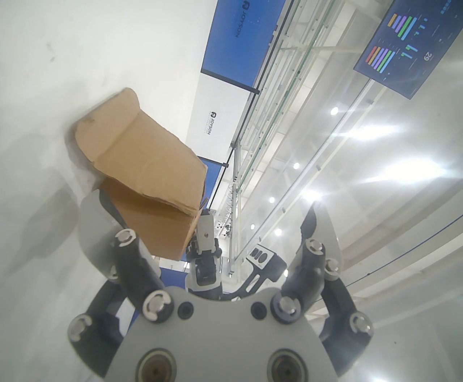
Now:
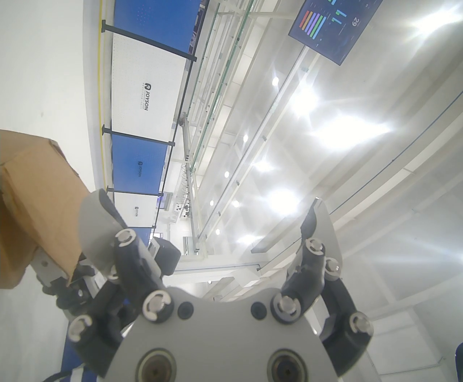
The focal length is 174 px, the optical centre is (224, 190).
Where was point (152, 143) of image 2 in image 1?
[208, 163]
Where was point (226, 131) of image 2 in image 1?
[277, 157]
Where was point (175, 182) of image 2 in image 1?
[220, 200]
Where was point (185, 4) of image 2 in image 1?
[255, 45]
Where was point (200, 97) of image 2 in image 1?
[255, 124]
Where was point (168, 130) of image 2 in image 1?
[224, 152]
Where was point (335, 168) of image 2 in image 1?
[401, 208]
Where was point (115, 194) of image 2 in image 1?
hidden
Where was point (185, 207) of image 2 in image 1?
[226, 226]
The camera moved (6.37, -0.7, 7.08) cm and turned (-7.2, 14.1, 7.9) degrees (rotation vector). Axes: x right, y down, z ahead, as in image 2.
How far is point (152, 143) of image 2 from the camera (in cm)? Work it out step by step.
Same point in image 1: (208, 163)
Lens distortion: small
Corrected for the turn = (208, 163) rotated by (7.2, -14.1, -7.9) degrees = (156, 144)
Disparity in x = 156 − 152 = 4 px, too small to triangulate
Estimated depth ≈ 306.2 cm
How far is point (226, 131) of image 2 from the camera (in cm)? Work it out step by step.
Same point in image 1: (277, 157)
Lens distortion: small
Corrected for the turn = (277, 157) rotated by (7.2, -14.1, -7.9) degrees = (227, 131)
Disparity in x = 227 − 226 = 1 px, too small to triangulate
Estimated depth ≈ 589.1 cm
